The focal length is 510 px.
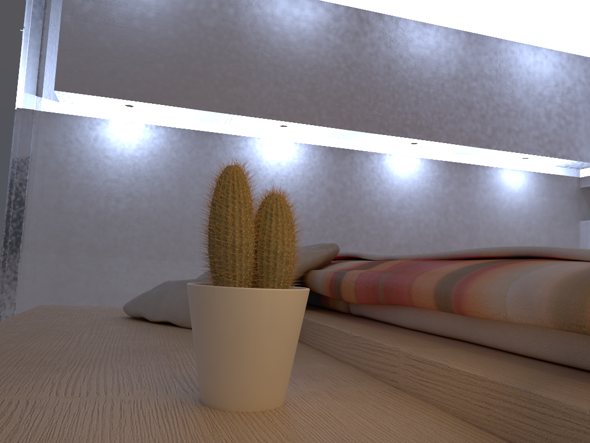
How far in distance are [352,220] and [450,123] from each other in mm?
958

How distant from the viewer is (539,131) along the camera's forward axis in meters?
3.77

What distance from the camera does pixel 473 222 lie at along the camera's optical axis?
3798mm

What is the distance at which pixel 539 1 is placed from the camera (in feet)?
11.6

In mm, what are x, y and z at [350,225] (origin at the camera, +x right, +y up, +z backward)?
(381, -26, -3502)

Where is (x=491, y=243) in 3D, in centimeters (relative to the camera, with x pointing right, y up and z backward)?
(147, -17, -383)

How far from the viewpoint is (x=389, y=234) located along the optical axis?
3.58m

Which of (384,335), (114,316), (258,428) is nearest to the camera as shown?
(258,428)

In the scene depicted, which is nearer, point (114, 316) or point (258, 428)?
point (258, 428)

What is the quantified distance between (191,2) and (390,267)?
2590mm

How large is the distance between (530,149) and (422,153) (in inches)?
31.4

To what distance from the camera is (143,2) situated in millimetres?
2980

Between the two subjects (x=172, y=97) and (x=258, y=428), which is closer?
(x=258, y=428)

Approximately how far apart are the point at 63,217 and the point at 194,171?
0.81 metres

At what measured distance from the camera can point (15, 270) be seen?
113 inches

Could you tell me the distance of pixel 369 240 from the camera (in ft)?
11.6

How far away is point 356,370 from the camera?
807 millimetres

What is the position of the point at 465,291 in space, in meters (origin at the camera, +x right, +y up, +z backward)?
(0.24, -0.10, -0.71)

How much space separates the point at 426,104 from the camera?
3.50 meters

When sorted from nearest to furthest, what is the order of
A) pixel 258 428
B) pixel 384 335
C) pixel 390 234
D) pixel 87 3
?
pixel 258 428 → pixel 384 335 → pixel 87 3 → pixel 390 234

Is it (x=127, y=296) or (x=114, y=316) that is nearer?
(x=114, y=316)

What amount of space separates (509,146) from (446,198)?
0.57 metres

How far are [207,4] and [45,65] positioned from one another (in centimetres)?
102
